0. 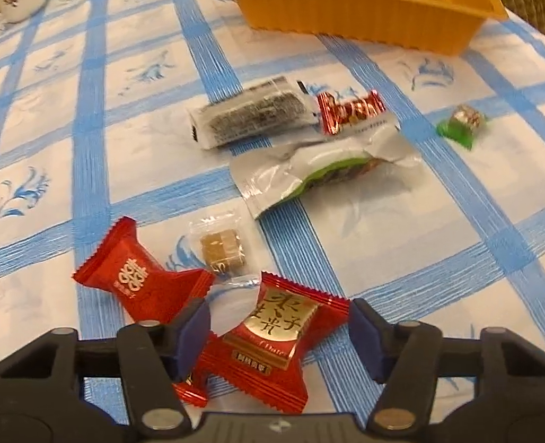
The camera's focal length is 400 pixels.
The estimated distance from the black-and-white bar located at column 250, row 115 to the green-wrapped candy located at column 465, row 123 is 15.5 centimetres.
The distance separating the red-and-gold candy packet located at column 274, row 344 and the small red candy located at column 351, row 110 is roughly 17.3 centimetres.
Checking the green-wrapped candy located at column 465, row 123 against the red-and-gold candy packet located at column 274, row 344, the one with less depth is the red-and-gold candy packet.
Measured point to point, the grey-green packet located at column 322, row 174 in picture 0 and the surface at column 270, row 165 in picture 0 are 3.7 centimetres apart.
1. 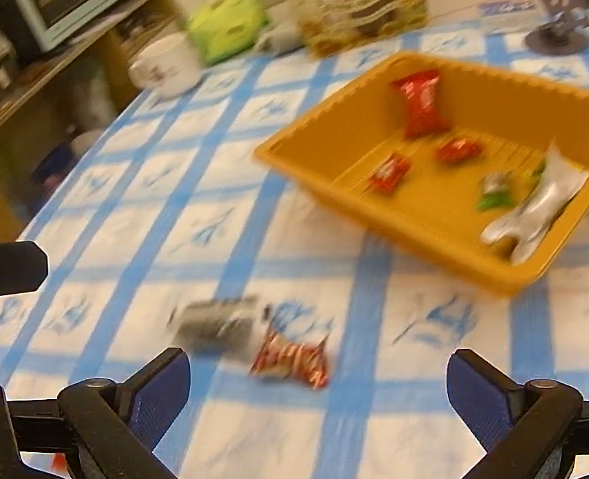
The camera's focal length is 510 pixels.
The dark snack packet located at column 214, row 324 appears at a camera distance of 38.2 centimetres.
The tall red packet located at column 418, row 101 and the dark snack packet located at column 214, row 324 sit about 28.5 centimetres from each other.
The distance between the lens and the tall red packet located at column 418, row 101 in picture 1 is 48.0 centimetres.
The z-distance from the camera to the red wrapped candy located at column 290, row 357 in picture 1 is 34.4 centimetres.
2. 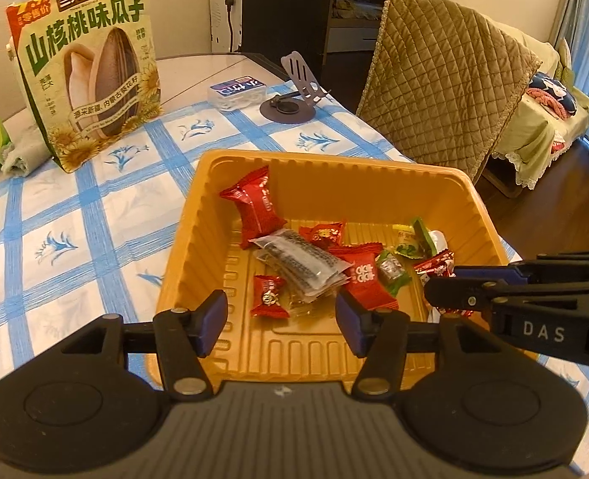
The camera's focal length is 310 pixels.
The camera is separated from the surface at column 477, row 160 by 67.0 centimetres.
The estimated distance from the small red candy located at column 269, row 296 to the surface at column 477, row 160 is 68.1 centimetres.
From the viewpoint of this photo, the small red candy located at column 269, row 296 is 24.5 centimetres away.
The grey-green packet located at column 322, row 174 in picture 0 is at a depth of 22.6 centimetres.
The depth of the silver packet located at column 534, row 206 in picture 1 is 35.6 centimetres.
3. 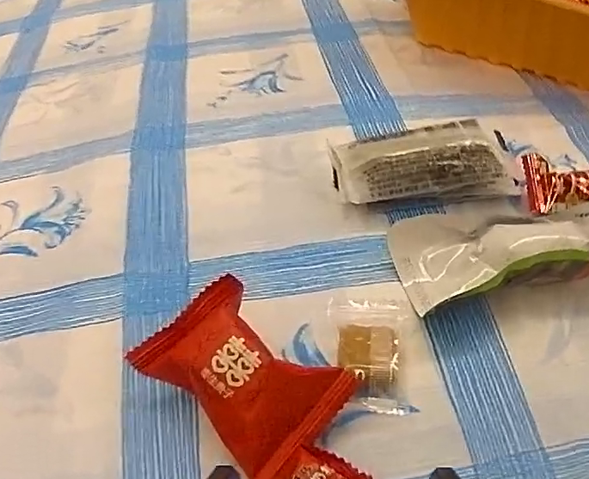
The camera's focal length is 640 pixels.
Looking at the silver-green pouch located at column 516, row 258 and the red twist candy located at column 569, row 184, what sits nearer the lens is the silver-green pouch.
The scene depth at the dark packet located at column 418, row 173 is 28.6 centimetres.
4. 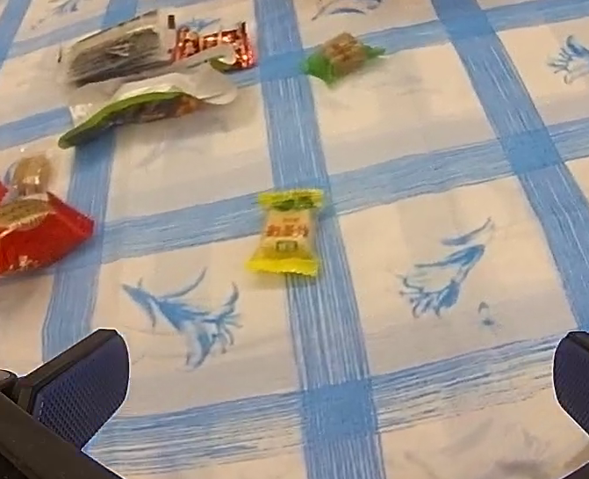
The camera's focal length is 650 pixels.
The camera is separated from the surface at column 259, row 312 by 29.2 centimetres.
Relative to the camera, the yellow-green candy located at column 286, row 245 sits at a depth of 29.8 centimetres.
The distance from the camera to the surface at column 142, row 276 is 31.8 centimetres.
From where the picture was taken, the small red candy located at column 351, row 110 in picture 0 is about 26.4 centimetres away.
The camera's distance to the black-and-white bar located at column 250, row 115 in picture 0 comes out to 26.3 centimetres.
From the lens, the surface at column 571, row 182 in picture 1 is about 36.4 centimetres away.
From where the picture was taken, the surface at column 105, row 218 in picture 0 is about 24.8 centimetres away.
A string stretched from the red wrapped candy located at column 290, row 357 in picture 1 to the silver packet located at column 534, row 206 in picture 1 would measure 21.0 centimetres.
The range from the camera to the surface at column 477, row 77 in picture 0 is 31.1 centimetres.
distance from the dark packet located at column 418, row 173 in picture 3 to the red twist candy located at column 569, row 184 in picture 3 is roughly 7.2 centimetres
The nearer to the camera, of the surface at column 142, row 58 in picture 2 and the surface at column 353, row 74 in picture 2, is the surface at column 142, row 58 in picture 2.
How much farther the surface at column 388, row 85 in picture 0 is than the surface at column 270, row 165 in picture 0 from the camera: 5.9 centimetres.
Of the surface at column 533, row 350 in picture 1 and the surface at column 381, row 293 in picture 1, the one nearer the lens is the surface at column 533, row 350 in picture 1.
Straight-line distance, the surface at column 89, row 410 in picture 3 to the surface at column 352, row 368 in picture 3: 10.0 centimetres.
